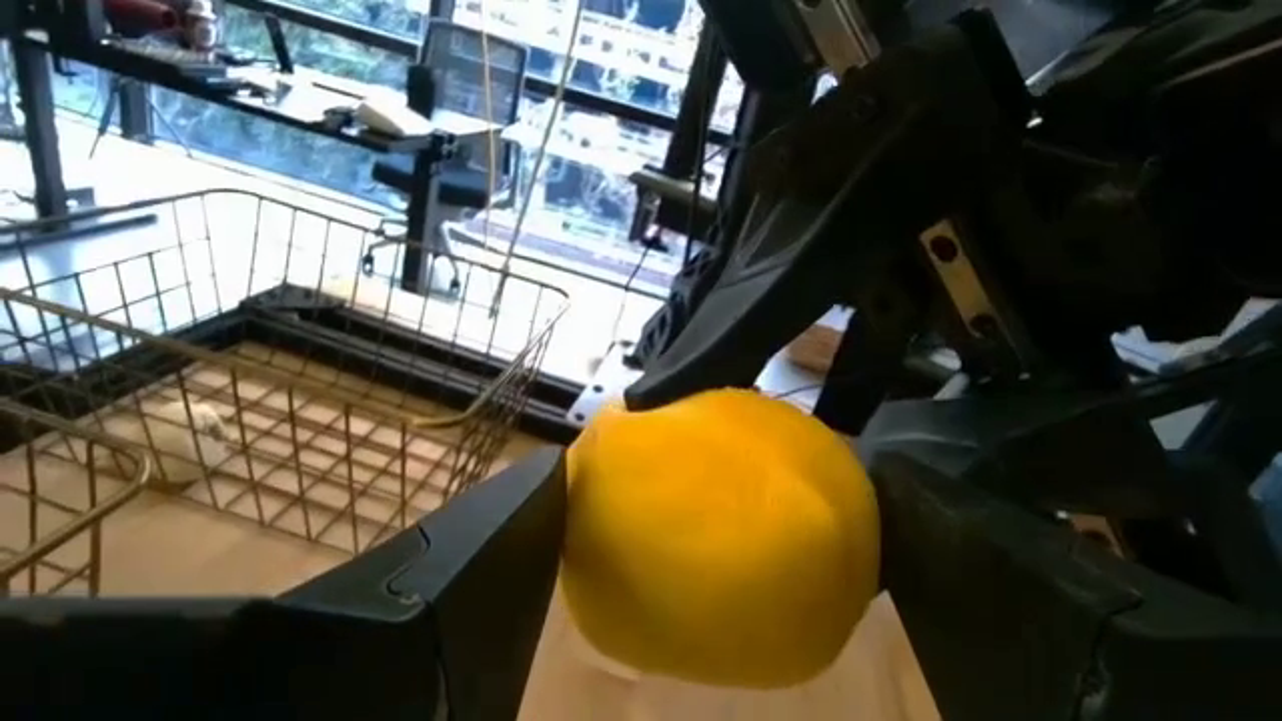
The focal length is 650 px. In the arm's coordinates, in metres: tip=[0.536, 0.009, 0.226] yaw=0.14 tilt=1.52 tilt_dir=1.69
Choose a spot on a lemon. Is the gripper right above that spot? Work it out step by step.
Lemon: pixel (724, 525)
Going straight down, the gripper lands at: (706, 481)
Offset right in the picture ~ -0.001 m
Offset up in the picture ~ -0.020 m
Picture right, in the arm's axes = (cos(yaw), sin(yaw)) = (cos(0.14), sin(0.14)) = (0.990, 0.140)
Picture up, in the arm's axes = (-sin(yaw), cos(yaw)) = (-0.140, 0.990)
Move = offset right * picture right + offset up * picture up = -0.001 * (0.990, 0.140) + (-0.020) * (-0.140, 0.990) = (0.002, -0.020) m
New position = tip + move = (0.536, 0.009) + (0.002, -0.020) = (0.538, -0.011) m
Distance to move = sqrt(0.002**2 + (-0.020)**2) = 0.02010 m
Lined up (within 0.02 m)? 0.02010 >= 0.02, so no
